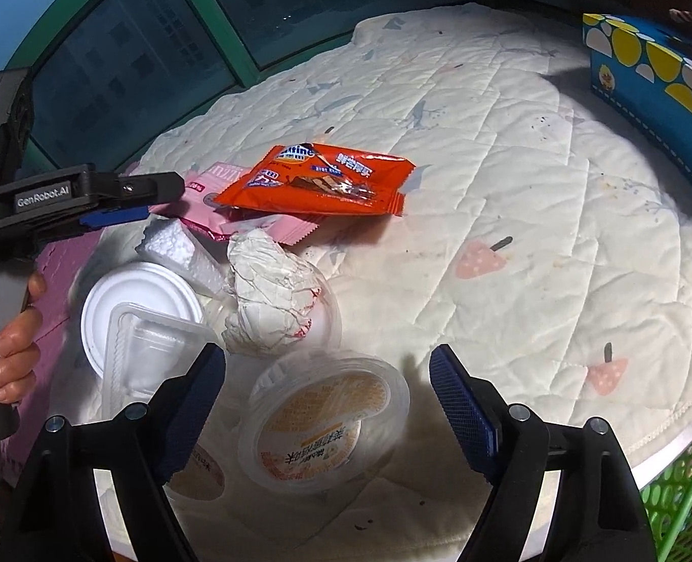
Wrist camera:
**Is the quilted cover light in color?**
Yes, it's off-white.

**In the actual world, the orange bag at 319,182 is how far from the crumpled tissue at 269,293 (cm)? Return JSON.**
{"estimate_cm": 8.0}

**Can you see whether the crumpled tissue at 269,293 or the orange bag at 319,182 is farther from the camera? Return JSON.**
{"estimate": "orange bag"}

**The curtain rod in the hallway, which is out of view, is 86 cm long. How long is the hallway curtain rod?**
86 cm

**depth of the spot at 401,455
In cm, please. Return JSON.**
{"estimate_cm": 11.9}

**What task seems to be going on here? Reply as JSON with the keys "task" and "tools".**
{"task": "picking up or sorting packets and empty containers", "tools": "two grippers"}

**How far into the scene is the spot at 483,88, counting from the camera (cm)? Return JSON.**
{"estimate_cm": 24.6}

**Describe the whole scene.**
Snack packets, clear plastic containers and crumpled white material are piled together on a pale quilted cover. Black gripper jaws reach in from the bottom, and another gripper held by a hand is at the left. A blue box with yellow and white spots sits at the upper right, and a green-framed window is behind.

